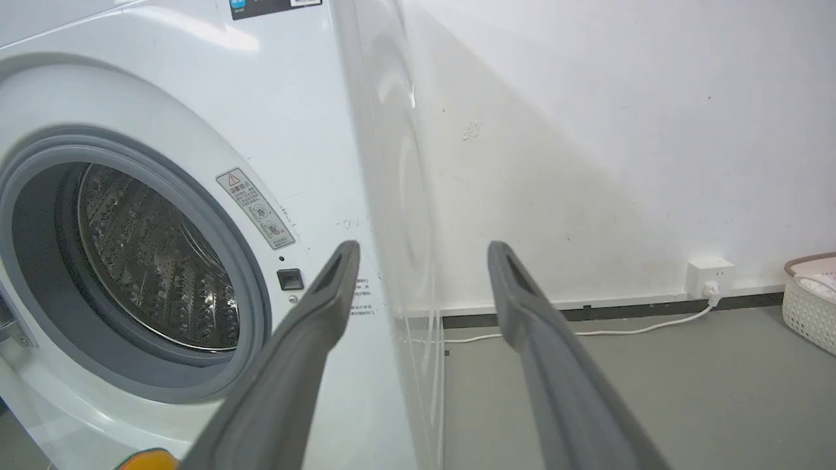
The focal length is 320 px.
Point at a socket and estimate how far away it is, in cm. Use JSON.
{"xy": [715, 269], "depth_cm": 80.4}
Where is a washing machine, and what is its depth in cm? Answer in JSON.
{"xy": [210, 126], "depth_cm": 25.1}
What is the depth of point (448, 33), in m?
0.663
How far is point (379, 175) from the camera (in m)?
0.275
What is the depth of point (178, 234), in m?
0.547
